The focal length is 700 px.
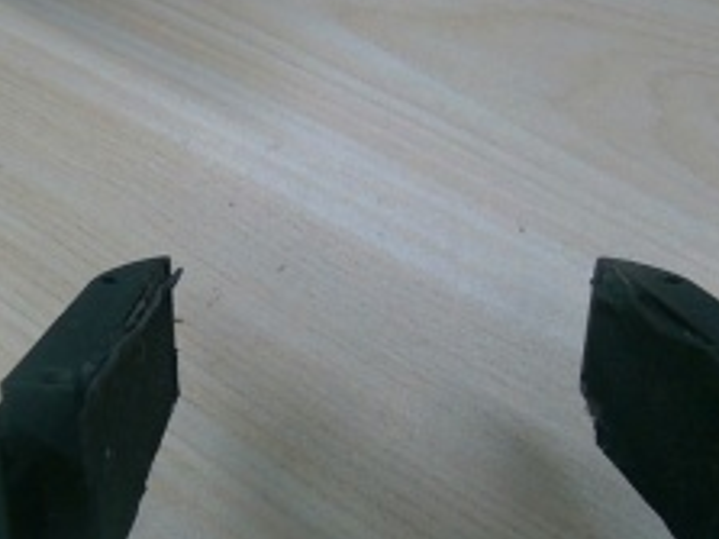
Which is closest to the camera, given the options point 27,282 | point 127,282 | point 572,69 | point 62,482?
point 62,482

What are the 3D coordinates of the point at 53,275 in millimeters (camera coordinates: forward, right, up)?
(138, -62, -1)

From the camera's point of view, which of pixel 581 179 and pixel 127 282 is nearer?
pixel 127 282

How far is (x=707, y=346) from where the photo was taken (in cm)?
7.3

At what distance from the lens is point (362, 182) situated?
0.478 ft

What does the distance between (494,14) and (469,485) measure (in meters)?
0.111

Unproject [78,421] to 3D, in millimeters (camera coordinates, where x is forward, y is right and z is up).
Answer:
(64, -26, -14)

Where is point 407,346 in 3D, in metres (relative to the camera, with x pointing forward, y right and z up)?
(0.127, 0.009, -0.014)

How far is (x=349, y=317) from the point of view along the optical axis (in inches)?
5.14

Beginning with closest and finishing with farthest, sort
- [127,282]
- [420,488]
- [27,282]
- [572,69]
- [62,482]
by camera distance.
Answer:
1. [62,482]
2. [127,282]
3. [420,488]
4. [27,282]
5. [572,69]

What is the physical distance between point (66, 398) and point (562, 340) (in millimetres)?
89

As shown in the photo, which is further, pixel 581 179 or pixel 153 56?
pixel 153 56

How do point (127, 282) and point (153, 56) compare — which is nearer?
point (127, 282)

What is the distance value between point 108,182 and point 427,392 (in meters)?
0.082

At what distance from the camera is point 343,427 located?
0.120 meters

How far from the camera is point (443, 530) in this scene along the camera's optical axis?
11.2cm

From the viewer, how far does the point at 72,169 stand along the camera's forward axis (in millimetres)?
151

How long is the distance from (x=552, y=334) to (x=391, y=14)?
0.089 metres

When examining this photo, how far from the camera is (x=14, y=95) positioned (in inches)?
6.42

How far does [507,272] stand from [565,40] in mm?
64

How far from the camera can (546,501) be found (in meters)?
0.113

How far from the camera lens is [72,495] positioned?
67mm

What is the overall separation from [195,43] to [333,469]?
10.8 centimetres
